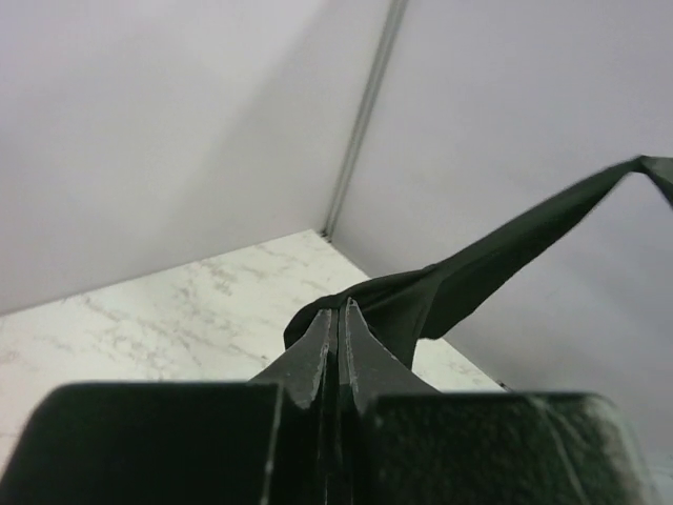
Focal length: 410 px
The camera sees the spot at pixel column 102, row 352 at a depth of 72.3 cm.
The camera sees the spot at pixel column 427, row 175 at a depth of 100.4 cm.
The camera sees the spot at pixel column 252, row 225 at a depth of 105.4 cm.
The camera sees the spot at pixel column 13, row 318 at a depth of 72.9 cm.
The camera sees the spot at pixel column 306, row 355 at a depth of 9.2 cm.
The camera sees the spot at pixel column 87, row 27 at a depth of 57.2 cm.
